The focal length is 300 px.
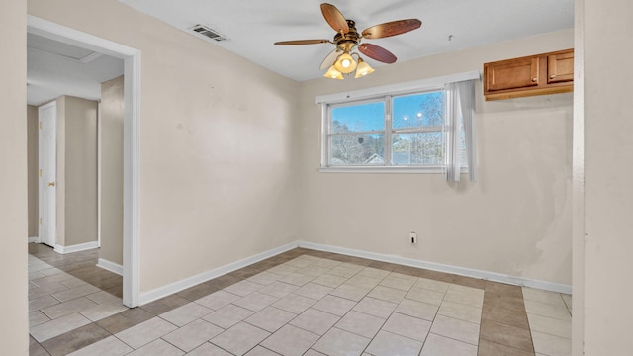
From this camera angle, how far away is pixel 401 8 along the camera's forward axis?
2.62 meters

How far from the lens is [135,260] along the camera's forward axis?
2688 mm

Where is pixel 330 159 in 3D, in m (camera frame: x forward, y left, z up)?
(4.68, -0.23, 0.29)

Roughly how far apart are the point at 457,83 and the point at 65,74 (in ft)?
15.6

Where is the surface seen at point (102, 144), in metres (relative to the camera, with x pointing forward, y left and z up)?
(3.72, 2.70, 0.42)

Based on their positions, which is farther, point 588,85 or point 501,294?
point 501,294

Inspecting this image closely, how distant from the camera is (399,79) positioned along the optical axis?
390 cm

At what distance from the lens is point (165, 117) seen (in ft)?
9.56

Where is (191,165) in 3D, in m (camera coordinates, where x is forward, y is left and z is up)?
(3.17, 1.34, 0.13)

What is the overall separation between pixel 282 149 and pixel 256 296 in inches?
89.5

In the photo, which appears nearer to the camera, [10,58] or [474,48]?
[10,58]

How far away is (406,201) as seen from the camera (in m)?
3.88

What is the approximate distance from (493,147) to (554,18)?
4.28 feet

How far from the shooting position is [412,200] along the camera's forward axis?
3.84 m

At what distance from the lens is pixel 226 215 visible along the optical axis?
360 cm

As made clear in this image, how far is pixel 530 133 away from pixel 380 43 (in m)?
1.89

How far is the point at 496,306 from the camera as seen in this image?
8.91ft

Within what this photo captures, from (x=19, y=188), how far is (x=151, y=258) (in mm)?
1876

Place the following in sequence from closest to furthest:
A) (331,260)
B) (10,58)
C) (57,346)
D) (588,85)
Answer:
(588,85) < (10,58) < (57,346) < (331,260)

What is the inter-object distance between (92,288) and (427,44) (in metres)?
4.50

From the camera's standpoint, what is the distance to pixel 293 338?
218cm

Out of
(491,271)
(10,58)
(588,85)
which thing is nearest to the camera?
(588,85)

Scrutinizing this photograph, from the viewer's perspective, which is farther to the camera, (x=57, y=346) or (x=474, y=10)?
(x=474, y=10)
